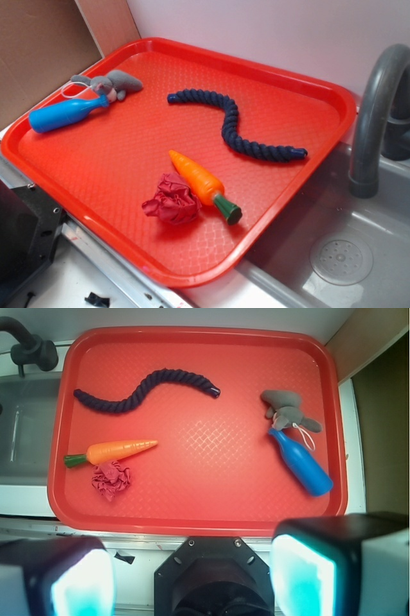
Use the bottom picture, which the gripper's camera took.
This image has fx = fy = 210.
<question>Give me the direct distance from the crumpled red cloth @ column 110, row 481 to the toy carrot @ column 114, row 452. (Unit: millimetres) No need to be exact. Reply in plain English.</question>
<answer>I get 39 millimeters.</answer>
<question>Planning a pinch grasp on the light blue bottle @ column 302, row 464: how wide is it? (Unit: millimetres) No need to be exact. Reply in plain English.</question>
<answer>That'd be about 32 millimeters.</answer>
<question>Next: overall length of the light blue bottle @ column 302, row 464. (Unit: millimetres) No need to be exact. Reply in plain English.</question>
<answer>113 millimeters or so.</answer>
